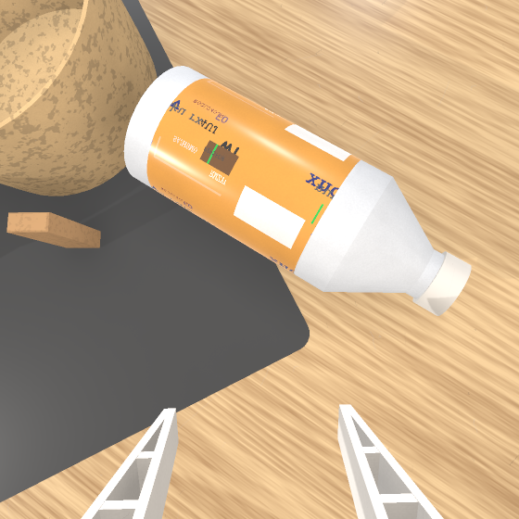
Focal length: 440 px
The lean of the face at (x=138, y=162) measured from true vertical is 36 degrees.
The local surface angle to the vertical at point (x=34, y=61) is 90 degrees.
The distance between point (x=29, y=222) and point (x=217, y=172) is 0.10 meters.
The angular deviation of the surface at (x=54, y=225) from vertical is 0 degrees.
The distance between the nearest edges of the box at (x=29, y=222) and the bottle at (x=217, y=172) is 0.04 meters.
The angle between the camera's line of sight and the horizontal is 80 degrees.
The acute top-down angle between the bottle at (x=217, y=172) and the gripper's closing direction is 33 degrees.
